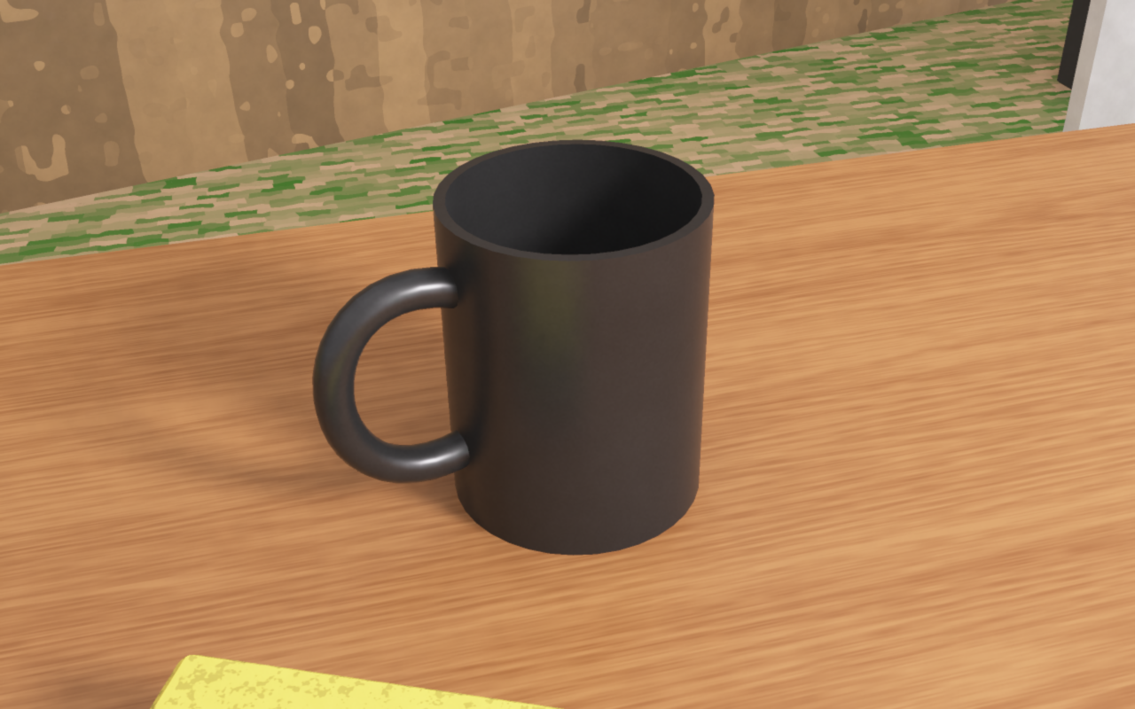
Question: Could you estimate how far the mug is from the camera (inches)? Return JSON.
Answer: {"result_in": 11.4}

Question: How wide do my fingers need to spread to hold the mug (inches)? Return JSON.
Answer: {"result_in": 3.7}

